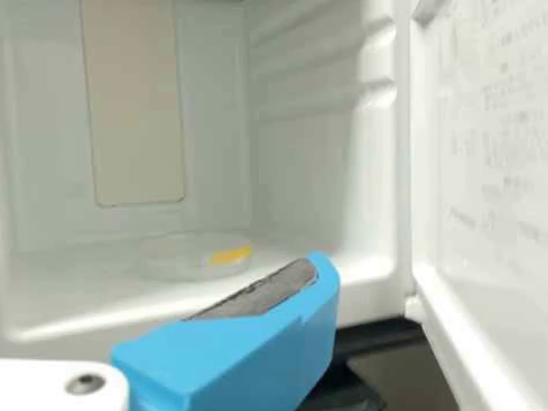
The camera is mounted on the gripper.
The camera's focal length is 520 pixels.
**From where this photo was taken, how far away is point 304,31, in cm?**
48.2 centimetres

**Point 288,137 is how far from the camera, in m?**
0.528 metres

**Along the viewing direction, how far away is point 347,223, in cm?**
44.2 centimetres

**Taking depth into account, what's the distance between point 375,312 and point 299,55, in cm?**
25.1 centimetres

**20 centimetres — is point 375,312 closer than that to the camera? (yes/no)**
No

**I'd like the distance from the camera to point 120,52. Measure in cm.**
54.3 centimetres

